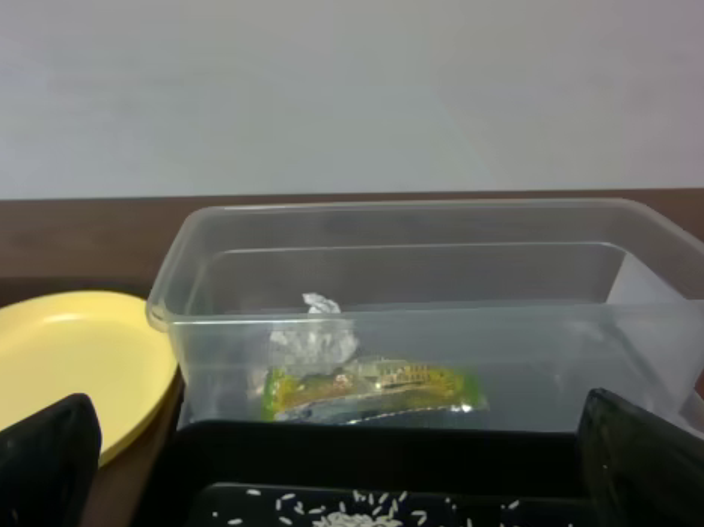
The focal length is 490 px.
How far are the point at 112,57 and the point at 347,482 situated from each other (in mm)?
507

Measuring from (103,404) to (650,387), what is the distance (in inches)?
13.41

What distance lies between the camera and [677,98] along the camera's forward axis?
58.7 centimetres

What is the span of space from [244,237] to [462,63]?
35.8 cm

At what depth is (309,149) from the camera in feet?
1.950

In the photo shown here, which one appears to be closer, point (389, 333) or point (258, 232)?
point (389, 333)

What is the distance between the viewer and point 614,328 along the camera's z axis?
0.847 ft

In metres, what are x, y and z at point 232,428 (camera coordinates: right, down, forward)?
(-0.063, 0.086, 0.253)

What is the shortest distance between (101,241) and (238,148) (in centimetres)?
19.2

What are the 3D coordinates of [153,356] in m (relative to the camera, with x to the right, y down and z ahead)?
(-0.143, 0.067, 0.345)

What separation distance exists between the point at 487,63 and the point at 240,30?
277 mm

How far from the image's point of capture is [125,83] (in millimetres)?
540

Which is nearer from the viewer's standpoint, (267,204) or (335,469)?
(335,469)

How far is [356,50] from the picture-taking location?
538 mm

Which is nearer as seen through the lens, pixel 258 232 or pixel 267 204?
pixel 258 232

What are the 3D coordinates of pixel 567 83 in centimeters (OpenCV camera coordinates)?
(24.8, -20.8, 57.1)

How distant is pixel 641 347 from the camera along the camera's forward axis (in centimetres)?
27.1

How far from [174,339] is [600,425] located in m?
0.208

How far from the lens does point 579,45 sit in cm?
54.9

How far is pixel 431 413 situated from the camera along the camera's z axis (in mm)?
286

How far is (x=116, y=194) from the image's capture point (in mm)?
611

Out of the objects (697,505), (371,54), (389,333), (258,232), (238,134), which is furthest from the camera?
(238,134)

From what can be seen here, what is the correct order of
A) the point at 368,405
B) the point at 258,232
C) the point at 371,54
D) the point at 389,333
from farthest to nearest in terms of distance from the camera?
the point at 371,54 > the point at 258,232 > the point at 368,405 > the point at 389,333
